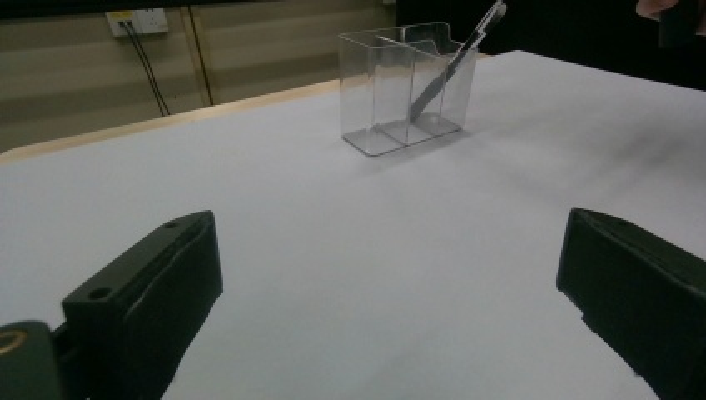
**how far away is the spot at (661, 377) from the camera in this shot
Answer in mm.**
68 mm from the camera.

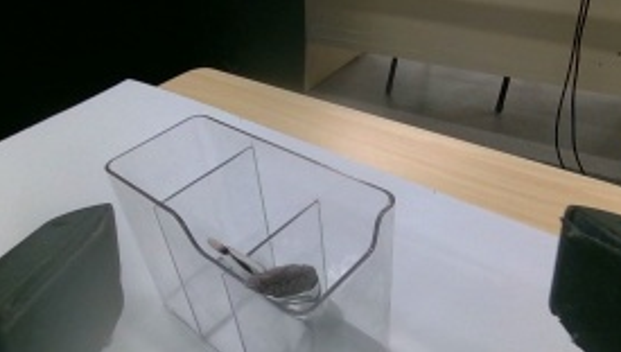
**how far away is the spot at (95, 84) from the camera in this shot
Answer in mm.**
868 mm from the camera.

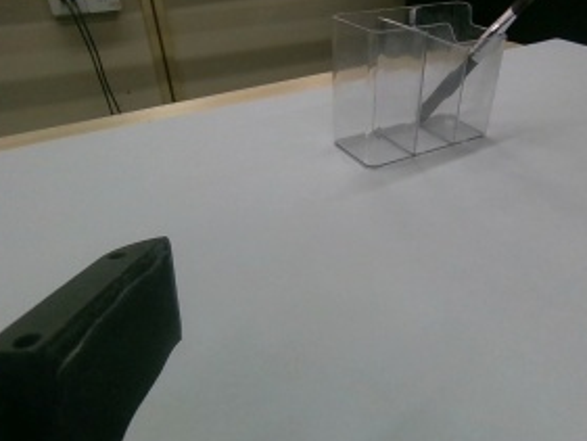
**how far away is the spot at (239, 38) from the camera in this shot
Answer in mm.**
1512 mm from the camera.

